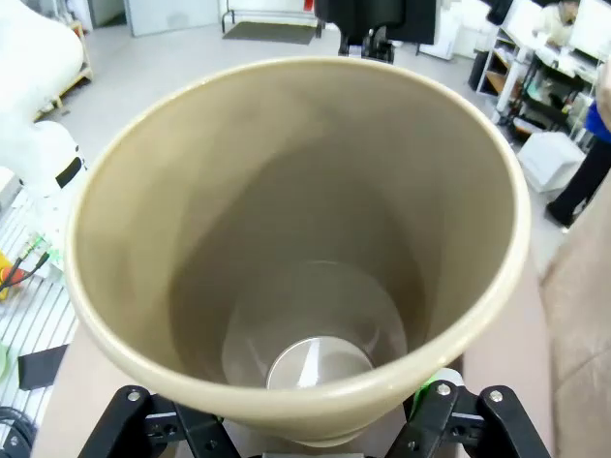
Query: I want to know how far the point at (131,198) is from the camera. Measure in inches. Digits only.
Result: 3.6
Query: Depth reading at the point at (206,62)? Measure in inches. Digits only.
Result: 107.4
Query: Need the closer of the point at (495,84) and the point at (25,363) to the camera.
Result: point at (25,363)
